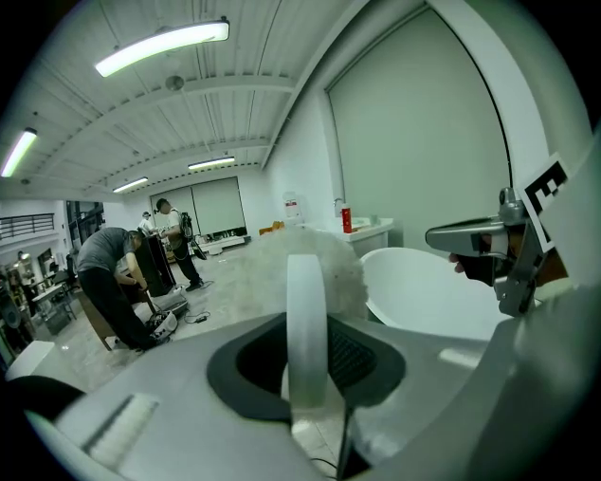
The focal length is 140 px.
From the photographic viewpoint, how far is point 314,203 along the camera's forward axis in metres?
2.066

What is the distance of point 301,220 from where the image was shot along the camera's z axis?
2.567m

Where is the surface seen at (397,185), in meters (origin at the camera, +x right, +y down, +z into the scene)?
(0.782, -0.447, 0.982)

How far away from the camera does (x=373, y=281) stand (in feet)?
2.289

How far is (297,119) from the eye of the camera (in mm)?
1886

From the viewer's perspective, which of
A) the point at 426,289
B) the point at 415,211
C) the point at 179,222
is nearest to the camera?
the point at 426,289

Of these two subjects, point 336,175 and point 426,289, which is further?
point 336,175

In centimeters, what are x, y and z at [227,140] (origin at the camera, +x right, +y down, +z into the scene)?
(-166.8, -226.1, 266.6)

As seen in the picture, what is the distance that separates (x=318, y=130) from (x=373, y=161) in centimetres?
87.4

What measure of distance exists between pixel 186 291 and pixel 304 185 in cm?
260.3

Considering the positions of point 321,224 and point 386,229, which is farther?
point 321,224

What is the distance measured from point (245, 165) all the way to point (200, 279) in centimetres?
345.7

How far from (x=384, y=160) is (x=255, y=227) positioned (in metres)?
4.059

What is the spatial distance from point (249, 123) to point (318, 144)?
1.753 metres

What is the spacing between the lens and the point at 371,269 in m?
0.708

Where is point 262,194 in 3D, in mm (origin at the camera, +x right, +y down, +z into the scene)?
(-1206, -1432, 4308)

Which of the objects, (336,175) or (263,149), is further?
(263,149)

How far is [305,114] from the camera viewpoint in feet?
5.347

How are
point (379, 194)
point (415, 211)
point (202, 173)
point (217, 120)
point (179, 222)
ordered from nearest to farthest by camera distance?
point (415, 211)
point (379, 194)
point (179, 222)
point (217, 120)
point (202, 173)

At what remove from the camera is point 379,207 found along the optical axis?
121.1 cm

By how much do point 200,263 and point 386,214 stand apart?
4.171m

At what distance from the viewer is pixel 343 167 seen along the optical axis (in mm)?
1516

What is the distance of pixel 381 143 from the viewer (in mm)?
991
